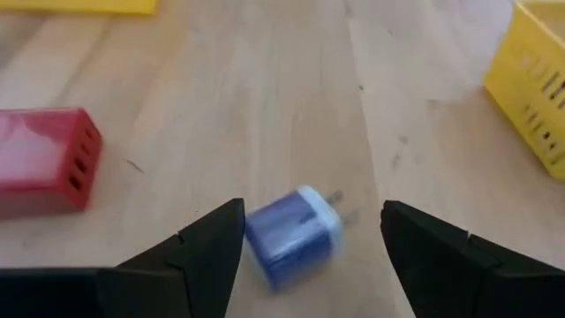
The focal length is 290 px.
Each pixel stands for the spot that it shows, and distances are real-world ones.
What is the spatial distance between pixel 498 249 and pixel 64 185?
151mm

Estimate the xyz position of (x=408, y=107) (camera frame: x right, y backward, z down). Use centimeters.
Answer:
(8.4, -19.3, -3.6)

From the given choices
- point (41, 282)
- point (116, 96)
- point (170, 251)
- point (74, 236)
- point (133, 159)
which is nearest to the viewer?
point (41, 282)

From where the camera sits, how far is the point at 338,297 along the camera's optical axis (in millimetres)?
121

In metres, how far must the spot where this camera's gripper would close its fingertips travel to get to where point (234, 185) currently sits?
0.05

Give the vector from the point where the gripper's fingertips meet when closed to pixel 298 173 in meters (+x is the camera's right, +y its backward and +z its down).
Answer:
(-0.003, -0.046, -0.011)

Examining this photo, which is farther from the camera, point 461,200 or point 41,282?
point 461,200

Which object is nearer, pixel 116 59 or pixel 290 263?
pixel 290 263

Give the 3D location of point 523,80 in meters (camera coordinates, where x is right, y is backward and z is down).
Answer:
(0.151, -0.179, -0.050)

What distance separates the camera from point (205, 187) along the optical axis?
5.74 inches

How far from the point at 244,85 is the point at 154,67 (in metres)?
0.06

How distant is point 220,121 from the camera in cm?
17.2

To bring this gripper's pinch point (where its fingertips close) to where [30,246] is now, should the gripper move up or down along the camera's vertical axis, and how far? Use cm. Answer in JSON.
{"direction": "down", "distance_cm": 1.9}

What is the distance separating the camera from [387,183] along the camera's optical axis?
157 millimetres

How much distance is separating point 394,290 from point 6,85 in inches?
9.67

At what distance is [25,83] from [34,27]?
62mm

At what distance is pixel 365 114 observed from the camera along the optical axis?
0.19 meters

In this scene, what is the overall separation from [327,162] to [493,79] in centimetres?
14.7

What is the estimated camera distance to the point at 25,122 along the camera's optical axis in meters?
0.13

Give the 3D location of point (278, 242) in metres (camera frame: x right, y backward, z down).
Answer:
(-0.002, -0.102, 0.029)

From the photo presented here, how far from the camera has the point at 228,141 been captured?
164 millimetres

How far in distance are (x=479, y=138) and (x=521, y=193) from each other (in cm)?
4.1

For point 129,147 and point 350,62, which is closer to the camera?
point 129,147

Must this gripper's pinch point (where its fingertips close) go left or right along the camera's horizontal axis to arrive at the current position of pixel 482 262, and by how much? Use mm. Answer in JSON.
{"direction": "right", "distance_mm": 31}

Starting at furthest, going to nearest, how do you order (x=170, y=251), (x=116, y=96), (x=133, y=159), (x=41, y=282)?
1. (x=116, y=96)
2. (x=133, y=159)
3. (x=170, y=251)
4. (x=41, y=282)

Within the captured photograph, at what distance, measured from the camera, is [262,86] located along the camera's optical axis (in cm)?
19.3

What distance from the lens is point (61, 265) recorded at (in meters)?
0.12
